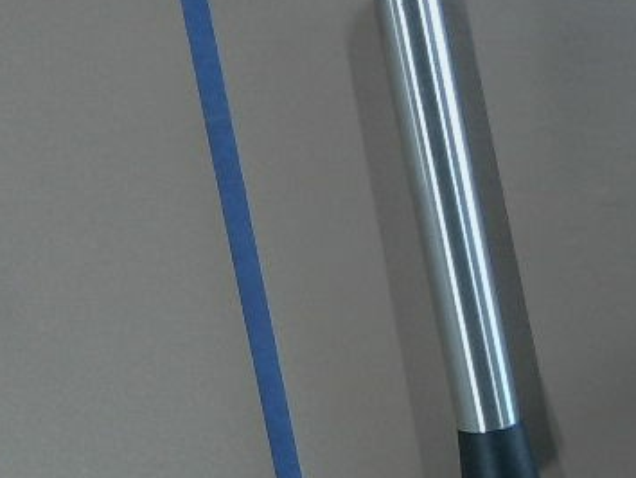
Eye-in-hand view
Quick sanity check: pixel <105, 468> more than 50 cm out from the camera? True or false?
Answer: false
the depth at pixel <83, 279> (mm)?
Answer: 325 mm
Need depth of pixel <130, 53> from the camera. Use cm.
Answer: 32.0 cm
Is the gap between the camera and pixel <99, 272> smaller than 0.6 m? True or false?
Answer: true
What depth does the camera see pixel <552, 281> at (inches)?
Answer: 12.7 in
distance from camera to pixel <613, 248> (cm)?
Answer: 32.3 cm
